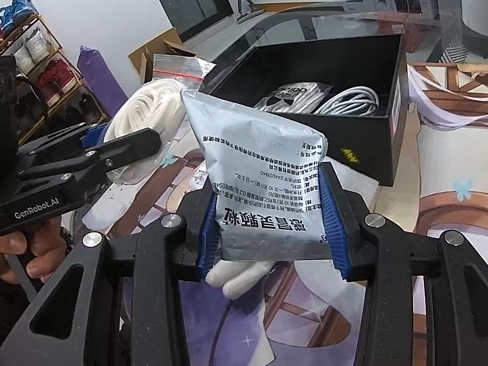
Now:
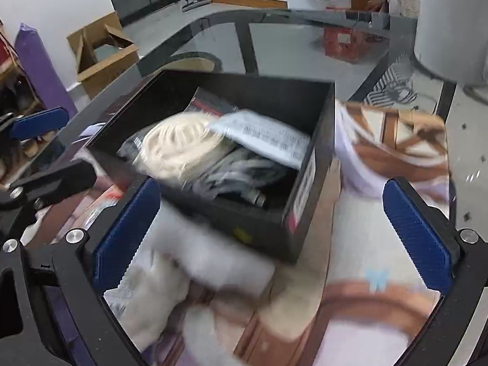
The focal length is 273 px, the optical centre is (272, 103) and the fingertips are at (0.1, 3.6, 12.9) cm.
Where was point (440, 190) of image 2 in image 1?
out of view
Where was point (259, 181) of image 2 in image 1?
[358, 108]
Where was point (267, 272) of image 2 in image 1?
[374, 186]
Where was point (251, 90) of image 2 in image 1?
[334, 54]
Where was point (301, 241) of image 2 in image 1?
[396, 160]
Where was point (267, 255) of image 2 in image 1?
[369, 178]
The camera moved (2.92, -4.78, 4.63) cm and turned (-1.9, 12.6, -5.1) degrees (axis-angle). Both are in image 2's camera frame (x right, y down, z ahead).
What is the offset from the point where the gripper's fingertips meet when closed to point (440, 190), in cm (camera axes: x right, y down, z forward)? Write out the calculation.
Match in image 1: out of view, so can't triangulate
Depth ~ 18.6 cm
Right of the camera ~ 14.0 cm
Down from the camera ~ 7.2 cm
From the fingertips = (right, down, depth) - fingertips = (14.0, 7.2, 18.6) - (0.1, 3.6, 12.9) = (13.9, 3.6, 5.7) cm
Would closing now pinch that exact spot? no
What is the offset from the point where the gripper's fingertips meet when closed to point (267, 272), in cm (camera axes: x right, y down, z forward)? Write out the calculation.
Match in image 1: (374, 186)
Lens distortion: too large to triangulate
Depth ~ 14.7 cm
Right of the camera ~ -0.3 cm
Down from the camera ~ 10.6 cm
From the fingertips = (right, down, depth) - fingertips = (-0.3, 10.6, 14.7) - (0.1, 3.6, 12.9) = (-0.4, 7.0, 1.8) cm
Would closing now pinch that exact spot? no
